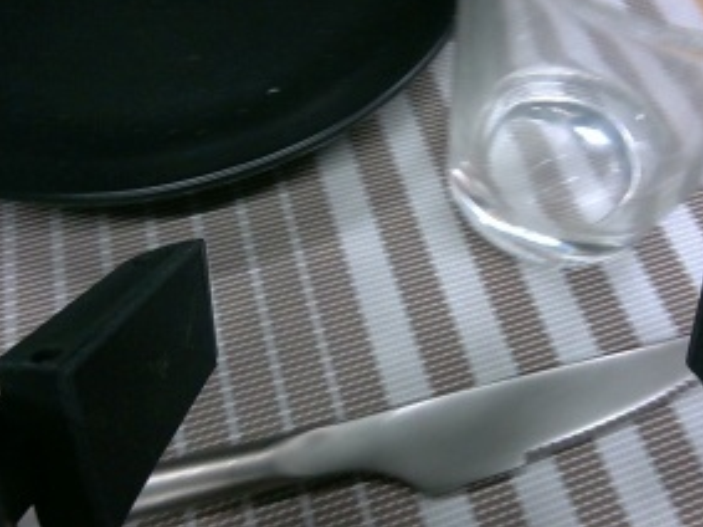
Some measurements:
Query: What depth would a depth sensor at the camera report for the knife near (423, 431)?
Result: about 12.6 cm
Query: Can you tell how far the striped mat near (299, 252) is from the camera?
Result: about 15.2 cm
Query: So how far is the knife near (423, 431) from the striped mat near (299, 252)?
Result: about 5.9 cm
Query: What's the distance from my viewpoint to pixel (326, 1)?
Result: about 18.0 cm
